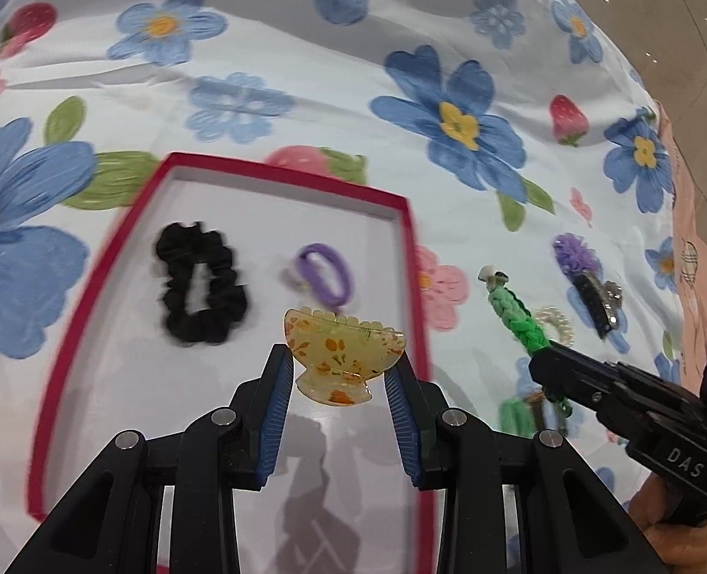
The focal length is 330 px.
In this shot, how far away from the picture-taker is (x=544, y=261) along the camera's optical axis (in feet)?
1.200

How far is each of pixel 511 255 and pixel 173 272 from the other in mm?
325

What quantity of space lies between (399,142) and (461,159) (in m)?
0.101

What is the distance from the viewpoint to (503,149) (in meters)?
0.462

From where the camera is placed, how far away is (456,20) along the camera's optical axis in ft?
1.173

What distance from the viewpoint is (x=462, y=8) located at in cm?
34.4

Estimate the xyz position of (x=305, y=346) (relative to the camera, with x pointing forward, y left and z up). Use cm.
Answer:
(11.1, 1.6, -2.1)

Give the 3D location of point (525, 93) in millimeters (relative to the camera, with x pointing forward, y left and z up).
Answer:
(459, -313, 339)

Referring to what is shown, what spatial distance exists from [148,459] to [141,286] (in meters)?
0.158

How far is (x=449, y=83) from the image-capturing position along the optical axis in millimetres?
425

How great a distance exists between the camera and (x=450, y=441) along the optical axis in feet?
0.247

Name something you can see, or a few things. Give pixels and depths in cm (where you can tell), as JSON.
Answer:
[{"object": "purple hair tie", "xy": [327, 276]}, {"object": "black scrunchie", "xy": [201, 289], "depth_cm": 19.3}, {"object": "red-rimmed tray", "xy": [410, 235], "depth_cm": 25.8}, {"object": "purple pompom clip", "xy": [576, 254], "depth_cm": 37.4}]

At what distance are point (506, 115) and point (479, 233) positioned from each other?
313 millimetres

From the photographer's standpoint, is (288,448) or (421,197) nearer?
(288,448)

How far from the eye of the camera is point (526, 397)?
0.805ft

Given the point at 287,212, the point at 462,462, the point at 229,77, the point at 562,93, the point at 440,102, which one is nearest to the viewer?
the point at 462,462

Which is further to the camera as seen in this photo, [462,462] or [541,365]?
[541,365]

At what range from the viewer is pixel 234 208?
248 millimetres
